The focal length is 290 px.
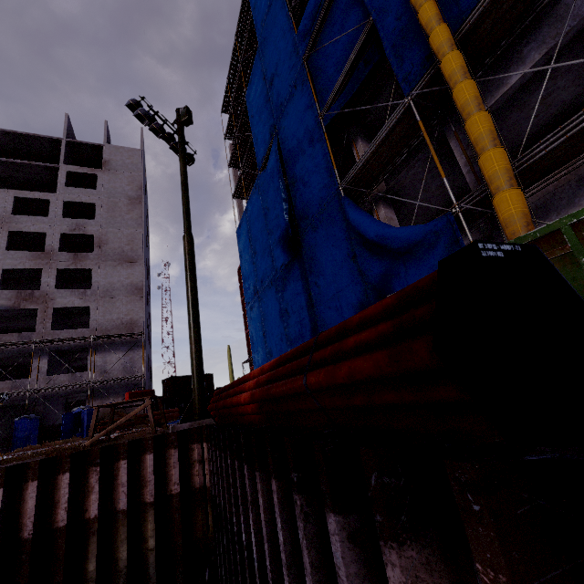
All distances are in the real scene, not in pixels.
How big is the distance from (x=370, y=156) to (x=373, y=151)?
0.76 feet

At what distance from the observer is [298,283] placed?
15.9 metres

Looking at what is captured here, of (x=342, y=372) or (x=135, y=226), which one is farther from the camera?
(x=135, y=226)

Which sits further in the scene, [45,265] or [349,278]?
[45,265]

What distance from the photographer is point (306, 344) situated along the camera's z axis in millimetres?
2525

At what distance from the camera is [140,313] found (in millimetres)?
29625

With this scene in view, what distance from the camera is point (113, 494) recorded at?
19.7ft

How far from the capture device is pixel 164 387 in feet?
123

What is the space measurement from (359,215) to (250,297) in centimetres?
1557

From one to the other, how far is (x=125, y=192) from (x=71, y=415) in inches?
948

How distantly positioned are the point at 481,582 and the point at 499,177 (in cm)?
626

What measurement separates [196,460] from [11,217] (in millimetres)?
35127

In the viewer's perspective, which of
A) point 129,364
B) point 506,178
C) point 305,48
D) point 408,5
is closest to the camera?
point 506,178

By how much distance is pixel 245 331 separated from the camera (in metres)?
33.2

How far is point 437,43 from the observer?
699cm

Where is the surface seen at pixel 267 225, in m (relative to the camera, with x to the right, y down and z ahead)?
(-1.59, -4.36, 19.23)

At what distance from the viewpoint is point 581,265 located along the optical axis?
333 cm

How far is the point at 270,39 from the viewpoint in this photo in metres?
18.7

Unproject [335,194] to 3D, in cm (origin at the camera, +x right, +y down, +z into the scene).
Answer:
(185, -414, 1243)

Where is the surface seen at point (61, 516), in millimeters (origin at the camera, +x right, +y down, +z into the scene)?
(-4355, 4252, 5520)

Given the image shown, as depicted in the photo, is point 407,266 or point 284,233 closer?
point 407,266

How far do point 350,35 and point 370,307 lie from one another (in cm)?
1479

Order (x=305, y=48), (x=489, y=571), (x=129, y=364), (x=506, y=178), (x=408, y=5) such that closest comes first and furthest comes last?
1. (x=489, y=571)
2. (x=506, y=178)
3. (x=408, y=5)
4. (x=305, y=48)
5. (x=129, y=364)
